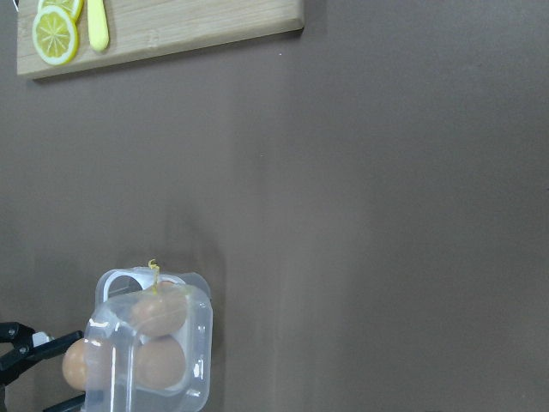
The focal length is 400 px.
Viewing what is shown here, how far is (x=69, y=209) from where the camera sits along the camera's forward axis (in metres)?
0.43

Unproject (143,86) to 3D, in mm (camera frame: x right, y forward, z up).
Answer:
(-133, 399, 119)

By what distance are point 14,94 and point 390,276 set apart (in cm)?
46.8

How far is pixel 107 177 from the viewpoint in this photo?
0.41m

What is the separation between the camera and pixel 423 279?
30.1 cm

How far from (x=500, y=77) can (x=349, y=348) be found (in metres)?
0.23

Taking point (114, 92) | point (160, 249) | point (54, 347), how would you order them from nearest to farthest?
point (54, 347) → point (160, 249) → point (114, 92)

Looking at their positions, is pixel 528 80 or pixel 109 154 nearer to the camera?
pixel 528 80

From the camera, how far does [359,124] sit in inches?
12.60

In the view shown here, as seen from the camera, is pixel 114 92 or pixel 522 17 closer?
pixel 522 17

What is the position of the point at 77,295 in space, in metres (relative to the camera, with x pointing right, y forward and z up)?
(-0.212, 0.425, -0.097)

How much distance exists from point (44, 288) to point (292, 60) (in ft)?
1.19

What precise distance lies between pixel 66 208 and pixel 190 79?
0.654ft

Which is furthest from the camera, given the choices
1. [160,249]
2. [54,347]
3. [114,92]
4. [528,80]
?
[114,92]

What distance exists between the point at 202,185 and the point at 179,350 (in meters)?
0.14

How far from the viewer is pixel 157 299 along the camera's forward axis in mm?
322

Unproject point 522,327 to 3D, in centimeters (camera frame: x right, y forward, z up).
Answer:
(17.3, 27.6, -8.6)

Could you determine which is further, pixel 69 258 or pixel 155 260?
pixel 69 258

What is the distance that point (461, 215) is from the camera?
29.2 centimetres

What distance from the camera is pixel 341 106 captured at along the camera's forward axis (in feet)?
1.07

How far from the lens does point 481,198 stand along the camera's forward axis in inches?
11.31

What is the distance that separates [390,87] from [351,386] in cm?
24.1

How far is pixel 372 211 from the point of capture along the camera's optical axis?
1.034 ft
